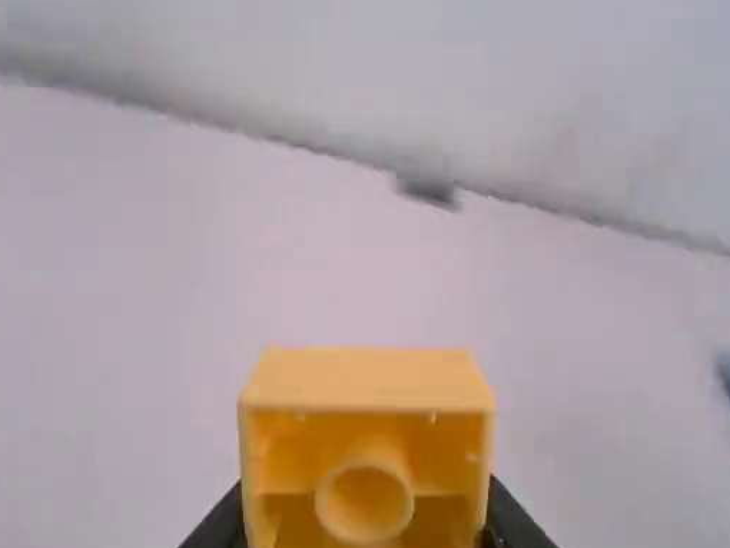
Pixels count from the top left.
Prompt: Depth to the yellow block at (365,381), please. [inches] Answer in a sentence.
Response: The yellow block at (365,381) is at a depth of 3.1 inches.

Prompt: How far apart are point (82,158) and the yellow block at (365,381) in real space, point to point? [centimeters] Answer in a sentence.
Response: Measured point to point, point (82,158) and the yellow block at (365,381) are 37.9 centimeters apart.

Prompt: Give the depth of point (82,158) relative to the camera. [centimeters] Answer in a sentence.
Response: The depth of point (82,158) is 38.9 centimeters.

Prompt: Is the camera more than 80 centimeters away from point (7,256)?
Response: no

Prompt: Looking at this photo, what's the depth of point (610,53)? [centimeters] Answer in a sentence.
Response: The camera sees point (610,53) at a depth of 48.1 centimeters.

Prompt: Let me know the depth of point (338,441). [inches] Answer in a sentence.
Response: The camera is separated from point (338,441) by 2.9 inches.

